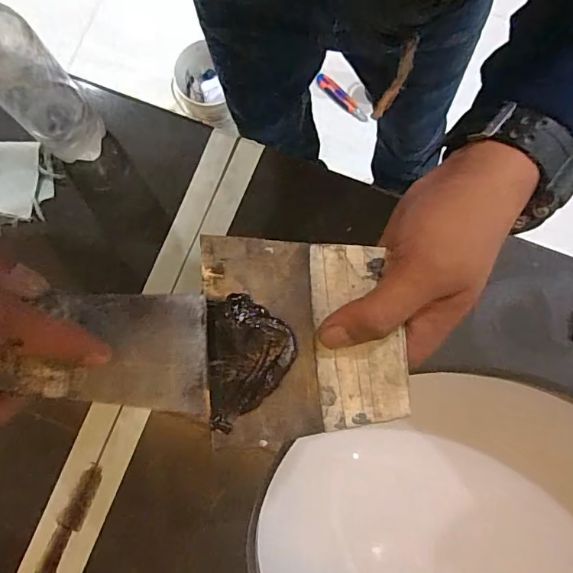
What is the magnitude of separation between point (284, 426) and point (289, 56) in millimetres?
561

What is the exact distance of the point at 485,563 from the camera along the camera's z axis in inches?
21.51

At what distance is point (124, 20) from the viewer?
1461 millimetres

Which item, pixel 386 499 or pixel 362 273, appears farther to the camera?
pixel 386 499

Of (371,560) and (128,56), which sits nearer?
(371,560)

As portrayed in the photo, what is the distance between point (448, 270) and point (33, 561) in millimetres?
409

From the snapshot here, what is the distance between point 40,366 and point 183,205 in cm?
27.2

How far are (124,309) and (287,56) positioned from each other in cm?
54.5

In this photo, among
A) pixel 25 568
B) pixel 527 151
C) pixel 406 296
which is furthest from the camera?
pixel 25 568

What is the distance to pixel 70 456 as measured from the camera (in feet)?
1.31

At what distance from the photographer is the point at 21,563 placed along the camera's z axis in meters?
0.38

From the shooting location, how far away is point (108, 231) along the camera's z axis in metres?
0.46

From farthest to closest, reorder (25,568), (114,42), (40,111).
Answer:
(114,42) → (40,111) → (25,568)

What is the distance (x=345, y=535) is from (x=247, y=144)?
0.47m

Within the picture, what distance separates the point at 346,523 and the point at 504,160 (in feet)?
1.62

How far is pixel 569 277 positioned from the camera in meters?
0.42

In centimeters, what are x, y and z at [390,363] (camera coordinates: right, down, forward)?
(5.1, 3.8, 22.8)

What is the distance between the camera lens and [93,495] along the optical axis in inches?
15.51

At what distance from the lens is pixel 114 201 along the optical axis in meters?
0.46

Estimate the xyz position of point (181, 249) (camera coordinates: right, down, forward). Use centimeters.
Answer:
(-9.7, -3.4, 43.6)

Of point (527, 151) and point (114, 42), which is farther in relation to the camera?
point (114, 42)

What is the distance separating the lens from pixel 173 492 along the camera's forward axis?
39.8 centimetres

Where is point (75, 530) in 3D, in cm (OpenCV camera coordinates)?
(-17.8, 20.6, 38.7)
